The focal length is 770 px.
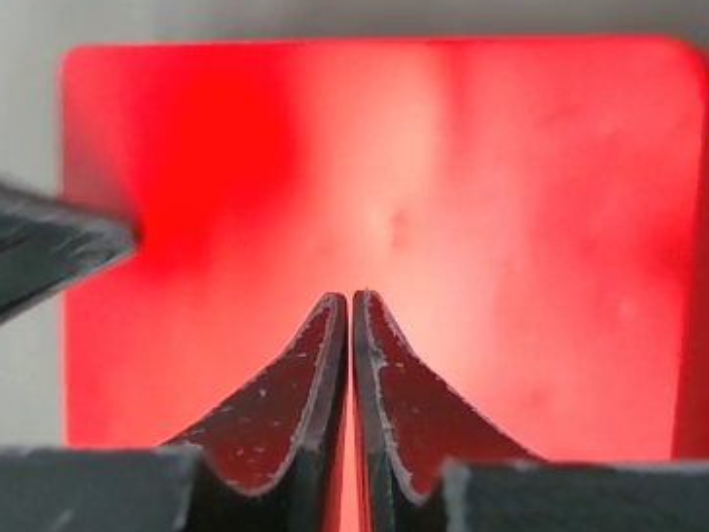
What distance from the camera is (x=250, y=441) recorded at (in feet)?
0.263

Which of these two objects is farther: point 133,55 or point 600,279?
point 133,55

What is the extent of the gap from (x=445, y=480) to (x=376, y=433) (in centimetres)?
5.0

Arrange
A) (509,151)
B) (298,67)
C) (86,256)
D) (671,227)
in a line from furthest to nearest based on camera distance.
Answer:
(86,256) → (298,67) → (509,151) → (671,227)

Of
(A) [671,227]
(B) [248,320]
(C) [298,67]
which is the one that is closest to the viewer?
(A) [671,227]

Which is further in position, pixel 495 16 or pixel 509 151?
pixel 495 16

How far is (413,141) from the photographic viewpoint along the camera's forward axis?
0.201 metres

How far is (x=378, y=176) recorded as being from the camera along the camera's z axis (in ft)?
0.690

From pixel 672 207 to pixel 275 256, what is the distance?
0.121m

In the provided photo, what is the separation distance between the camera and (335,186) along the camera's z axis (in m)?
0.220

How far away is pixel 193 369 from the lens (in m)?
0.272

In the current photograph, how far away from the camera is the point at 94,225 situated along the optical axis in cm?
26.8

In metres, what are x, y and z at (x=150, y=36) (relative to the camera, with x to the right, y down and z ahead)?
(-0.098, -0.111, 0.361)

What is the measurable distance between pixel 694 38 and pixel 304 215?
125mm

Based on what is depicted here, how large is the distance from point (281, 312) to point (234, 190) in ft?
0.139

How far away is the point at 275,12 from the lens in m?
0.310

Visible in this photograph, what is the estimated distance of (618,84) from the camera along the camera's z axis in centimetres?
16.6

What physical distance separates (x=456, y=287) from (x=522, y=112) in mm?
48

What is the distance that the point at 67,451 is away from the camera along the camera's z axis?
3.6cm

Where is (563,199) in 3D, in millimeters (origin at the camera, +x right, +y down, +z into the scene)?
(49, -16, 178)

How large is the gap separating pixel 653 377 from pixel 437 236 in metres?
0.063

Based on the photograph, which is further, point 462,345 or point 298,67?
point 298,67

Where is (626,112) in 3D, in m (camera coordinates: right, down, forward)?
(0.060, -0.034, 0.166)
